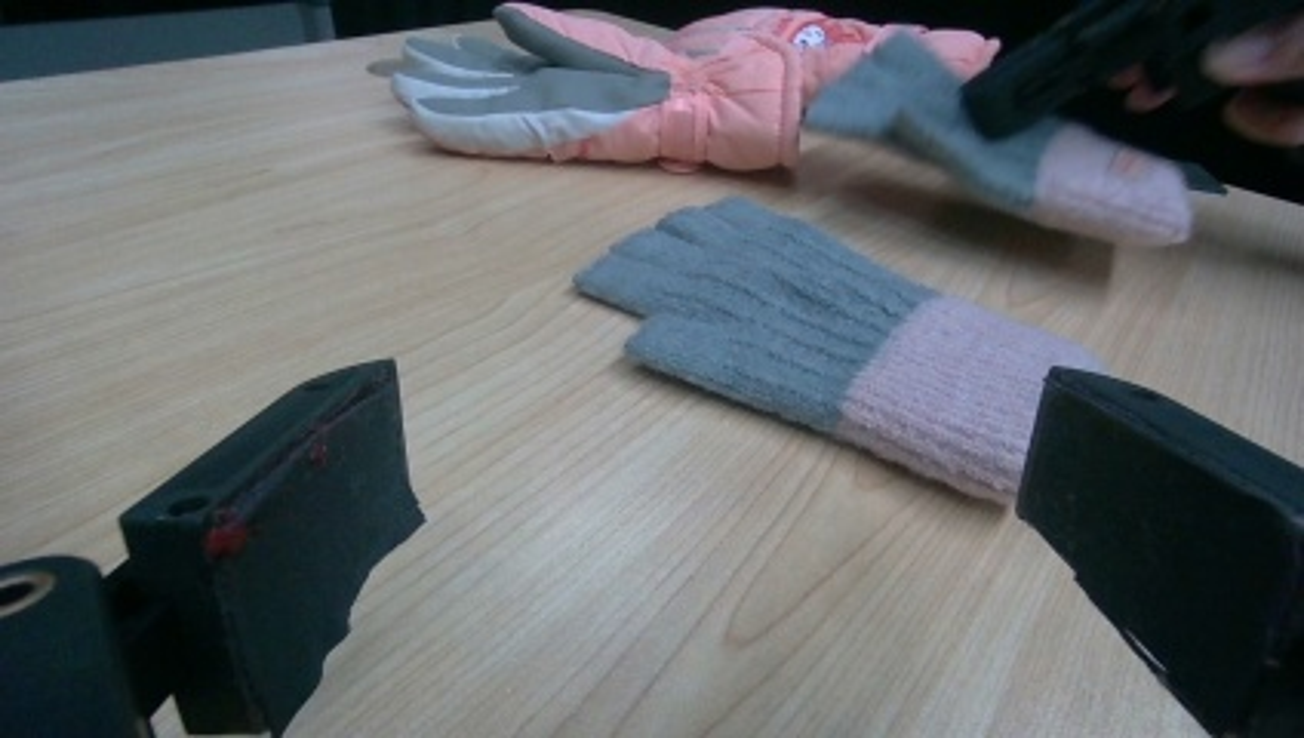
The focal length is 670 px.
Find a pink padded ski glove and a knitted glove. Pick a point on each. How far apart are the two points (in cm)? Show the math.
Pink padded ski glove: pixel (604, 99), depth ≈ 31.5 cm
Knitted glove: pixel (1056, 176), depth ≈ 25.6 cm
Offset in the image plane ≈ 18.6 cm
Depth offset = 31.5 - 25.6 = 5.9 cm
Total distance = √(offset in the image plane² + depth offset²) = √(18.6² + 5.9²) = 19.5 cm
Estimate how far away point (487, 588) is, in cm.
14.2
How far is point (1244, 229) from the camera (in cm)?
33.5
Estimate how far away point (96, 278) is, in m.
0.220
